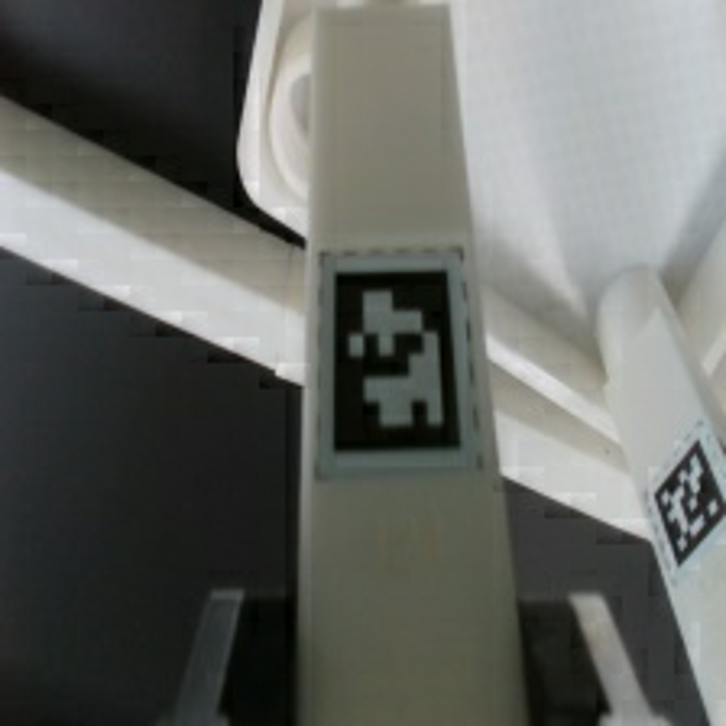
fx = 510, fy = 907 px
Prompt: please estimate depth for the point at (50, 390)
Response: 26.8 cm

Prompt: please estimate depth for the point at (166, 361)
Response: 26.2 cm

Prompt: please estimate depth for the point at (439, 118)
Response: 10.2 cm

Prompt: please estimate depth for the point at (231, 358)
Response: 26.3 cm

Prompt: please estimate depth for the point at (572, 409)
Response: 24.4 cm

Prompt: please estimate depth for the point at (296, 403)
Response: 27.3 cm

